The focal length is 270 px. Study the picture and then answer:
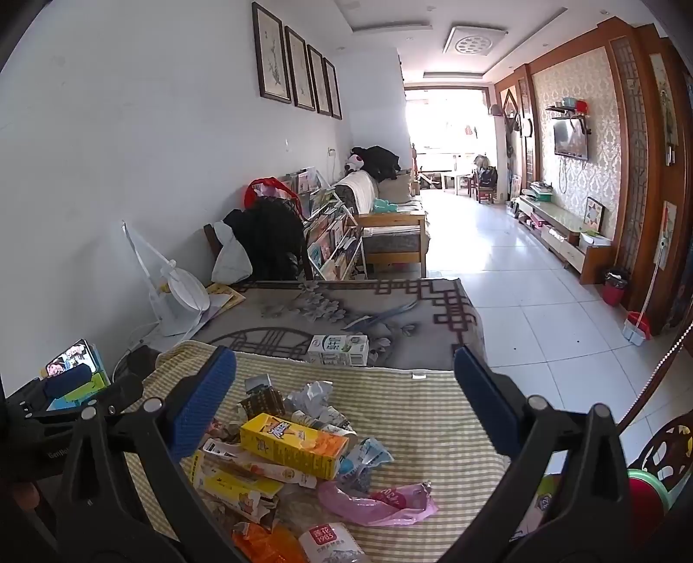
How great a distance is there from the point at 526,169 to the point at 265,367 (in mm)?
4399

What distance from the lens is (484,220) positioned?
11.309 ft

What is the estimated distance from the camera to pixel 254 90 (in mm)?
1165

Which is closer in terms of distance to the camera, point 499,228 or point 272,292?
point 272,292

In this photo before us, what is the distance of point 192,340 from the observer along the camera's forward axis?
0.61 meters

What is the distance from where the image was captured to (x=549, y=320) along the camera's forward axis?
143.4 cm

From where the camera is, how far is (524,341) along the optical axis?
133.6 cm

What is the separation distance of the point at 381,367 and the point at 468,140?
17.052ft

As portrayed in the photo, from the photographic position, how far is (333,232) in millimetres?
1681

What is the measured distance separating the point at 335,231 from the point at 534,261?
6.663 ft

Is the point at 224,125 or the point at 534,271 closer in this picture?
the point at 224,125

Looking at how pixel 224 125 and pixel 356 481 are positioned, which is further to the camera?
pixel 224 125

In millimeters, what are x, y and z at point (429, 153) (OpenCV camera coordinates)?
(1683, -2345, 4717)

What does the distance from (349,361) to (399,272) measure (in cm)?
185.1

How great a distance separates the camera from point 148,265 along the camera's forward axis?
61.1 centimetres

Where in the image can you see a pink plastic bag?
(377,504)

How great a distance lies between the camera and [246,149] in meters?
1.17

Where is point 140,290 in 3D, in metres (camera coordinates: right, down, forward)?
(-0.605, 0.056, 0.623)
